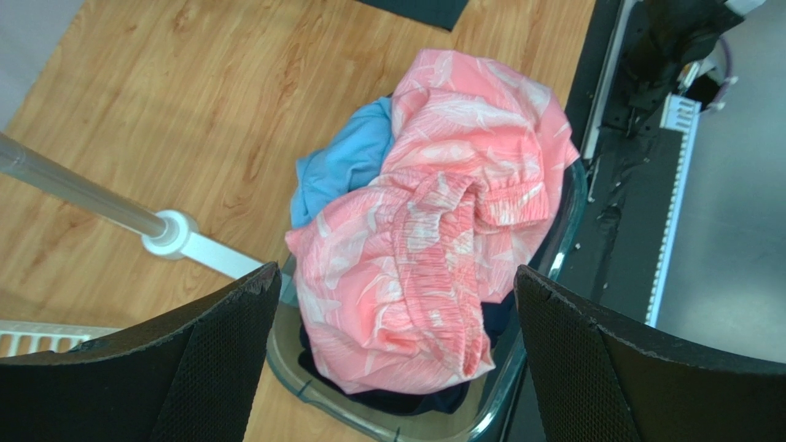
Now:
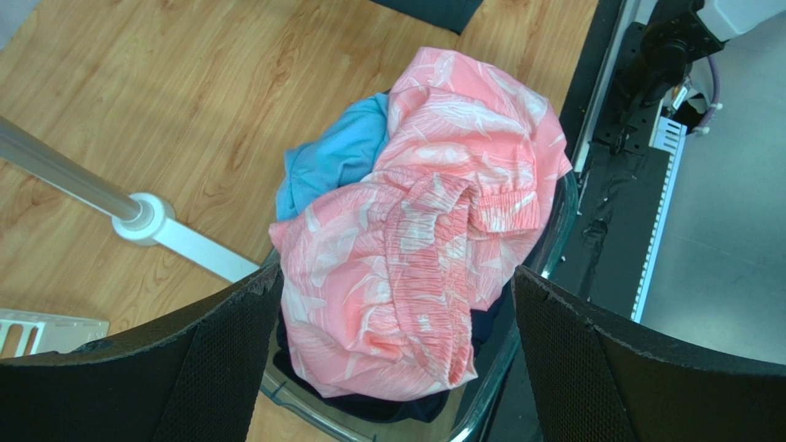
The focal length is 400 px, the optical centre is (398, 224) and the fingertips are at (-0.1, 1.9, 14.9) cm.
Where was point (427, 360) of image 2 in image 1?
[442, 354]
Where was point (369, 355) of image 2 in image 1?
[386, 351]
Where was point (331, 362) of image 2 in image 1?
[350, 360]
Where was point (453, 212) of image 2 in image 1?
[458, 209]
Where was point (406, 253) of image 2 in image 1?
[413, 252]
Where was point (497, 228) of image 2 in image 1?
[506, 220]
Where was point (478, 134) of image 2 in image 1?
[481, 130]
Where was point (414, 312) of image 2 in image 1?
[426, 308]
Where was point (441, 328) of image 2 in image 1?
[452, 322]
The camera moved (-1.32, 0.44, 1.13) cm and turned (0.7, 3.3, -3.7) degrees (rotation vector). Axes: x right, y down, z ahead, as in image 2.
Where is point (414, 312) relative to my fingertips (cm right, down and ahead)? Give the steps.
In image 1: (426, 308)
Lens distortion: small
With the camera's turn undone = (426, 308) rotated by (-0.7, -3.3, 3.7) degrees = (397, 314)
Disparity in x = 397 - 414 = -17 px
Pixels from centre = 397 - 398 = -1 px
Depth = (focal length * move right - pixels from centre * move ahead) / disparity = (400 * (-1.32) - (-1) * 1.13) / (-17) = (-528 - (-1.13)) / (-17) = -526.87 / (-17) = 31.0 cm
Right of the camera = (x - centre x) * depth / focal length = (414 - 398) * 31.0 / 400 = 1.2 cm
Down from the camera = (y - centre y) * depth / focal length = (312 - 224) * 31.0 / 400 = 6.8 cm
From the fingertips = (right, down, depth) - fingertips = (1.2, 6.8, 31.0) - (-0.1, 1.9, 14.9) = (1.3, 4.9, 16.1) cm
Between the fingers? no
